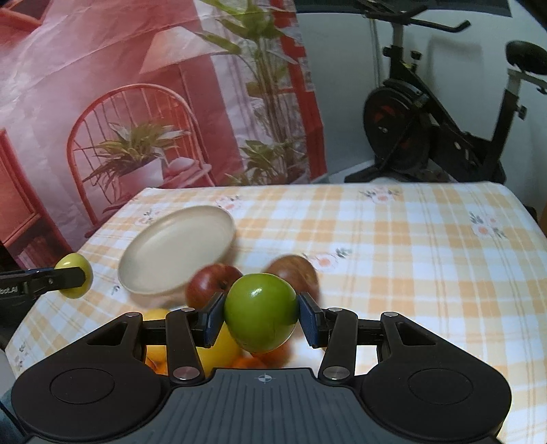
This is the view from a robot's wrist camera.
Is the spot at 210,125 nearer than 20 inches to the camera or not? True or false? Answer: False.
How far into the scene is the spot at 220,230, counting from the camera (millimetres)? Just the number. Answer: 391
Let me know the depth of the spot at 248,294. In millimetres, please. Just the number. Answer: 125
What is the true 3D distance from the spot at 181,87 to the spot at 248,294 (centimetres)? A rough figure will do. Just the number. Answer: 74
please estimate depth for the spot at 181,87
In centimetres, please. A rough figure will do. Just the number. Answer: 64
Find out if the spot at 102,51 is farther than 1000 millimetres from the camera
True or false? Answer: False.
